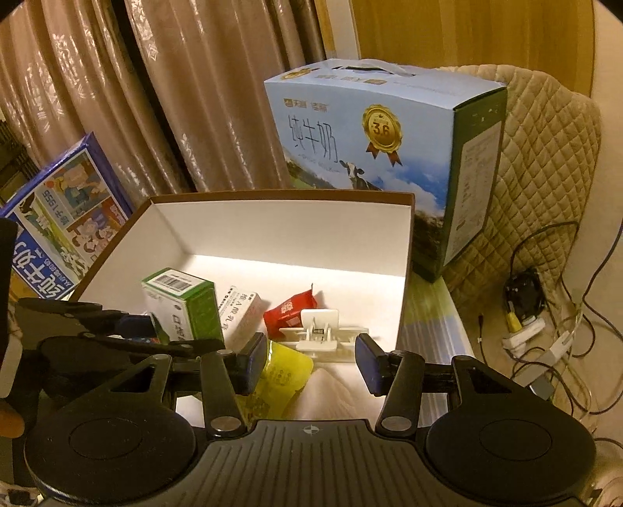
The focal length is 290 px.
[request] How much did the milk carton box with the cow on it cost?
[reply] Can't tell from the photo.
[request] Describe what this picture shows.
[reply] A black two-fingered gripper is held over an open white-lined box of small items, with a blue and green carton on a quilted chair, a blue package, curtains and tangled cables around it.
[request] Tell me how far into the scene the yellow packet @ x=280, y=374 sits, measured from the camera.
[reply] 243 mm
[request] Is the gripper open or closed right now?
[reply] The gripper is open, with a gap between its two black fingers.
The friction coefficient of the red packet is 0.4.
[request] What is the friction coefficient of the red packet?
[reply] The red packet's friction coefficient is 0.4.
